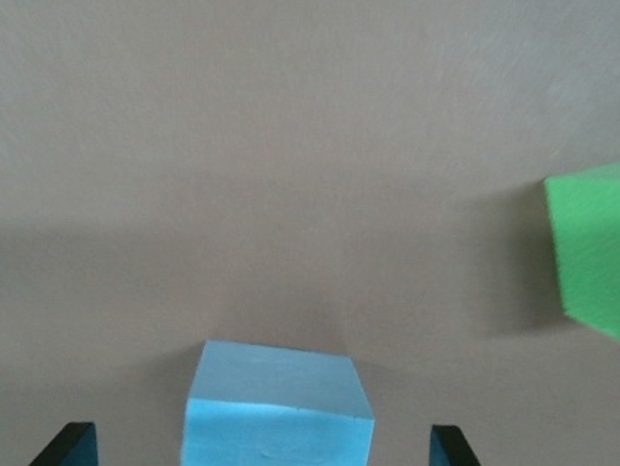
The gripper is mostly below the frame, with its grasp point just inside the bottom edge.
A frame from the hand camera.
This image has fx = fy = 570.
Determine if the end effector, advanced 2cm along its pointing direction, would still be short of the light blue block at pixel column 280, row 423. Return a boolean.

False

